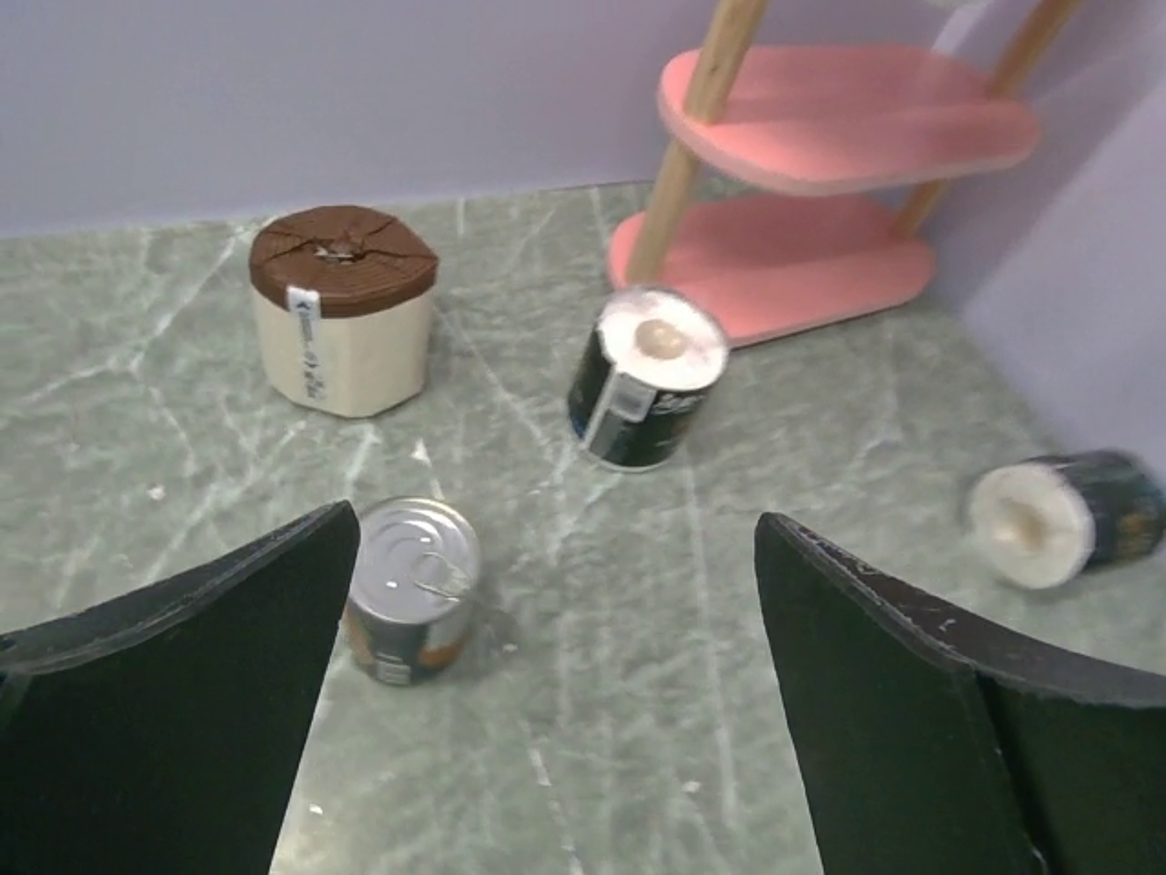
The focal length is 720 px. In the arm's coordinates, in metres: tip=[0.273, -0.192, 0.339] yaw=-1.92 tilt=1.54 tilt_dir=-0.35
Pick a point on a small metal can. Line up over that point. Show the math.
Small metal can: at (419, 560)
Where the gripper would land: (441, 817)
Offset right in the image ~ -0.032 m
Offset up in the image ~ 0.102 m
Image right, in the arm's axes = (cos(yaw), sin(yaw)) = (cos(-1.92), sin(-1.92)) = (-0.342, -0.940)
Image up, in the arm's axes = (-sin(yaw), cos(yaw)) = (0.940, -0.342)
Move = offset right * image right + offset up * image up = -0.032 * (-0.342, -0.940) + 0.102 * (0.940, -0.342) = (0.107, -0.005) m
New position = tip + move = (0.273, -0.192) + (0.107, -0.005) = (0.380, -0.197) m
Distance to move = sqrt(0.107**2 + (-0.005)**2) = 0.107 m
Lined up to begin with (within 0.02 m)? 0.107 >= 0.02, so no
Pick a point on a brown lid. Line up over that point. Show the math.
Brown lid: at (357, 256)
Where the gripper would land: (441, 817)
Offset right in the image ~ -0.106 m
Offset up in the image ~ 0.312 m
Image right, in the arm's axes = (cos(yaw), sin(yaw)) = (cos(-1.92), sin(-1.92)) = (-0.342, -0.940)
Image up, in the arm's axes = (-sin(yaw), cos(yaw)) = (0.940, -0.342)
Move = offset right * image right + offset up * image up = -0.106 * (-0.342, -0.940) + 0.312 * (0.940, -0.342) = (0.330, -0.007) m
New position = tip + move = (0.273, -0.192) + (0.330, -0.007) = (0.603, -0.199) m
Distance to move = sqrt(0.330**2 + (-0.007)**2) = 0.330 m
Lined up to begin with (within 0.02 m)? 0.330 >= 0.02, so no
